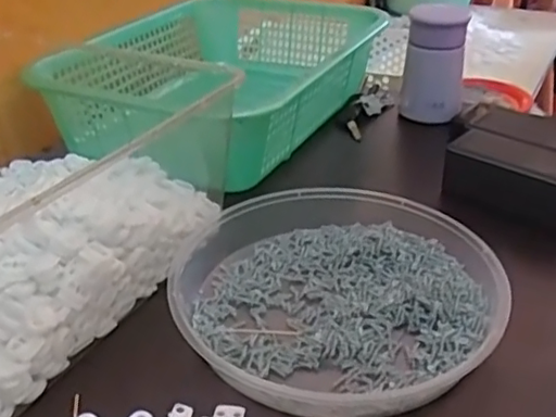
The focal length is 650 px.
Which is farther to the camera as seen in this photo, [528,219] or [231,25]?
[231,25]

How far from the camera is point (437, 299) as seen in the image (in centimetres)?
47.4

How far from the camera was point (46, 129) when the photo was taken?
2.357 ft

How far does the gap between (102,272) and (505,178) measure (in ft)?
1.170

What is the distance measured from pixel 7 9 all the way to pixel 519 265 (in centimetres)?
56.6

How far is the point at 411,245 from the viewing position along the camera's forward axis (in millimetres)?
530

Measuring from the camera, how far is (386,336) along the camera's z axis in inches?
17.99

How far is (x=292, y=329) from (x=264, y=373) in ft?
0.151

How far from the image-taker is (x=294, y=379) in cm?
43.0

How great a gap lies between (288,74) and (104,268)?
0.543 meters

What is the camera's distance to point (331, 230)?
0.564m

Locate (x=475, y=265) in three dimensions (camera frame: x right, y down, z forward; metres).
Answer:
(0.148, 0.043, 0.492)

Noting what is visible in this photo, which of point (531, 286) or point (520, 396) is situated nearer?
point (520, 396)

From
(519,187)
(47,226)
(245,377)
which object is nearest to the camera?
(245,377)

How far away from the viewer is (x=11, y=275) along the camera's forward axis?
1.418ft

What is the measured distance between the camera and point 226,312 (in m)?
0.483

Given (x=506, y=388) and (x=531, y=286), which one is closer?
(x=506, y=388)

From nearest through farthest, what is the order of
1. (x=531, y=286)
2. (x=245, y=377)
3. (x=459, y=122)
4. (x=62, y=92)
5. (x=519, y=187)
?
(x=245, y=377), (x=531, y=286), (x=519, y=187), (x=62, y=92), (x=459, y=122)

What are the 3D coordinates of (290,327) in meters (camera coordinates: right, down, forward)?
(0.009, 0.085, 0.469)

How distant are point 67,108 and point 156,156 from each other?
4.60 inches

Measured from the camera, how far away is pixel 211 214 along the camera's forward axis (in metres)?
0.552

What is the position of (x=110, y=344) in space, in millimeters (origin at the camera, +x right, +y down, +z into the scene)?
(-121, 98, 470)

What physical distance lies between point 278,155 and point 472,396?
330mm
